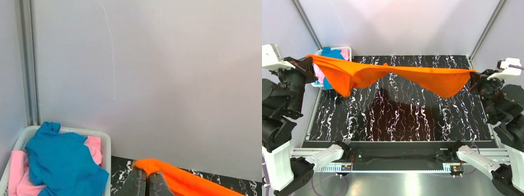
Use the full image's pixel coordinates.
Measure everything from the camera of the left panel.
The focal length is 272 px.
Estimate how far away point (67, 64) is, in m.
0.721
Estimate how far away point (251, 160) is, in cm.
92.7
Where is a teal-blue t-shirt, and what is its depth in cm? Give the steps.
Location: (64, 171)
Edges: (30, 169), (99, 167)
Apparent size = √((99 − 30)² + (169 − 167)²) = 69 px
Actual size ≈ 17.5 cm
Distance from the camera = focal length × actual size / apparent size = 272 × 17.5 / 69 = 69.0 cm
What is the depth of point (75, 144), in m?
0.766
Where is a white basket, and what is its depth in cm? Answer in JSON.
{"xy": [104, 151], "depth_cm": 81.2}
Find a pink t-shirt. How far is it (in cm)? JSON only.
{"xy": [18, 186], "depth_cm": 63.9}
